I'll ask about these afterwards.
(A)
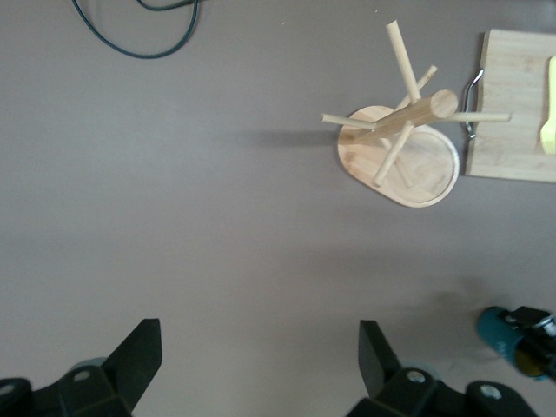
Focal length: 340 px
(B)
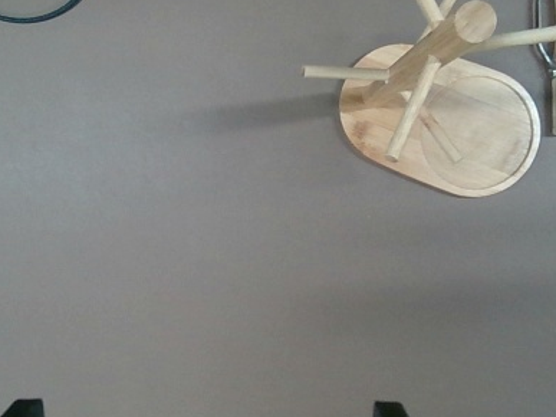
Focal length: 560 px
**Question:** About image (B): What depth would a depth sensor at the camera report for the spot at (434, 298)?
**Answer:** 62.8 cm

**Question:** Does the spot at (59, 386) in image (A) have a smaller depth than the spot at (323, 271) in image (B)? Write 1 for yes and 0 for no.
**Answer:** 1

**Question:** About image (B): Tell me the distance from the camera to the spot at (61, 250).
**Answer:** 61.1 cm

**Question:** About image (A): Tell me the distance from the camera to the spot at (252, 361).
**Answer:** 62.1 cm

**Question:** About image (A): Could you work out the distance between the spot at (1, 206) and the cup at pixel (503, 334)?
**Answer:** 87.4 cm

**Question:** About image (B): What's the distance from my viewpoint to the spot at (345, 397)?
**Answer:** 63.0 cm

